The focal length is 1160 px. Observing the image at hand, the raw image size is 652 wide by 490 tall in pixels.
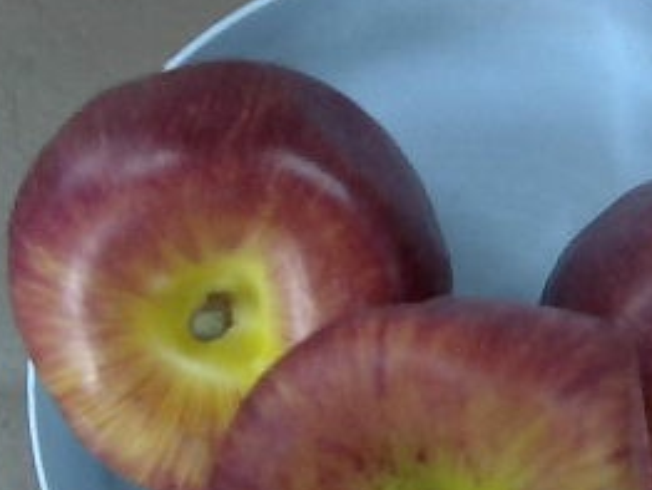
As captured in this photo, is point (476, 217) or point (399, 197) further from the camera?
point (476, 217)

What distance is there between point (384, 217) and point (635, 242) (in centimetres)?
4.3

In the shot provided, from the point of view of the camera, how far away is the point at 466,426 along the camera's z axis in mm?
133

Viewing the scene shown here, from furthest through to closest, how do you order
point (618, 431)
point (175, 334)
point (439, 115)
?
point (439, 115) > point (175, 334) > point (618, 431)

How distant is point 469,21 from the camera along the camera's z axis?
0.234 meters

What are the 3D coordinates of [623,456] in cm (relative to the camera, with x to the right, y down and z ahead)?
(3.3, 2.4, 12.9)

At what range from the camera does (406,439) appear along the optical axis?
0.440 ft

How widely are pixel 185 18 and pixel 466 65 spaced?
6.2 cm

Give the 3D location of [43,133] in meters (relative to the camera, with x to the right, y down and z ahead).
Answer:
(-0.062, -0.025, 0.260)

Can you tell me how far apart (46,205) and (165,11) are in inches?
2.92

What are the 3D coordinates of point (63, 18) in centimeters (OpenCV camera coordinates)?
(-5.7, -4.9, 25.5)

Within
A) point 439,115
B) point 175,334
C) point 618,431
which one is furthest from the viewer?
point 439,115

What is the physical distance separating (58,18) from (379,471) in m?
0.156

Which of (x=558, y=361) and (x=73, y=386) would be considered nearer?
(x=558, y=361)

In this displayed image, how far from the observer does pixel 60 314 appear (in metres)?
0.192

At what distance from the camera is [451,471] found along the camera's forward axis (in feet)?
0.435

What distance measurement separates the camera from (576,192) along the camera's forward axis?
0.242 m

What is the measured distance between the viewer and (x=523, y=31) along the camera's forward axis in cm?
23.4

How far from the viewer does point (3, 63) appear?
0.847 feet

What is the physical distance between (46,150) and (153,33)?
0.195 ft

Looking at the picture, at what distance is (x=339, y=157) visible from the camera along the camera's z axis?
0.614 feet

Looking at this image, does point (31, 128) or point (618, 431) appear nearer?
point (618, 431)

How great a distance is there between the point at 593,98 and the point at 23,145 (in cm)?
12.5
